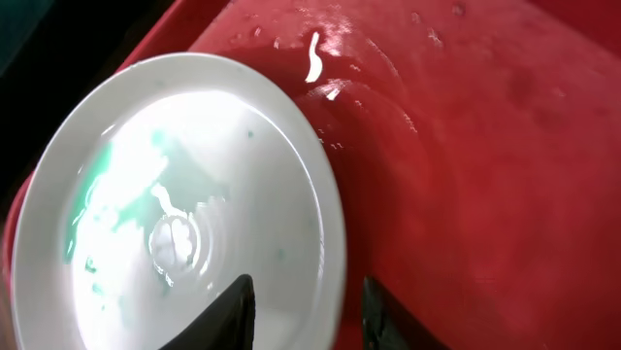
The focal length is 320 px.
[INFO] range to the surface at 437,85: 130 mm
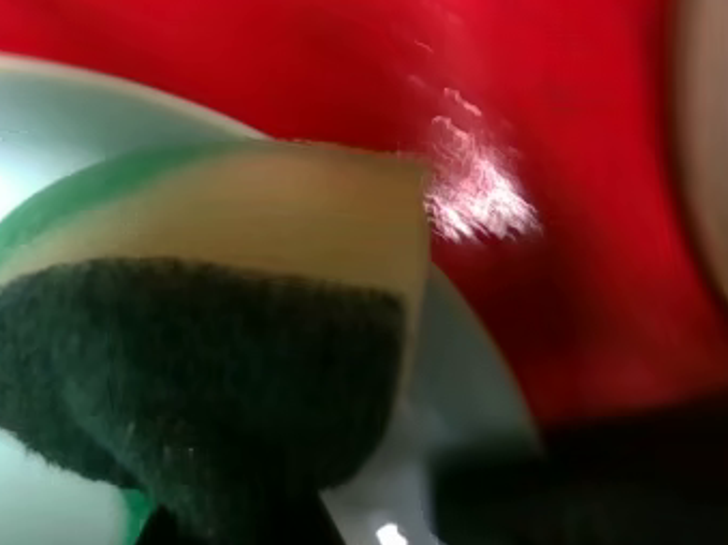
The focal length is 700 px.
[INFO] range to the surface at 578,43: 138 mm
